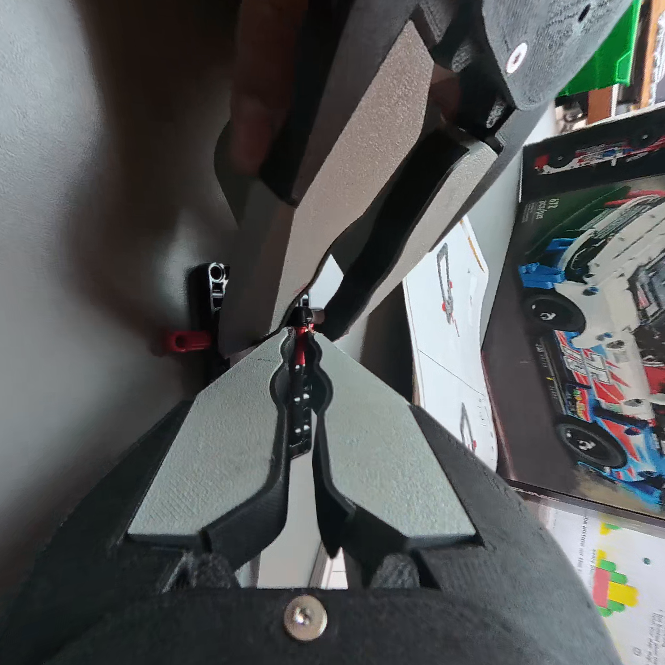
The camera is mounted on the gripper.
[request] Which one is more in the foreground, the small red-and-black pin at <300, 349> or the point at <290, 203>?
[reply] The point at <290, 203>.
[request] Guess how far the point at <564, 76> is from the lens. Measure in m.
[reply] 0.12 metres.
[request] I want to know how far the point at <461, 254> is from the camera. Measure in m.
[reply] 0.36 metres.
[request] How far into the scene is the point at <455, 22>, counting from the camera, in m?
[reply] 0.09 metres.
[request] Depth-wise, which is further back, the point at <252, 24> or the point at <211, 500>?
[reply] The point at <252, 24>.
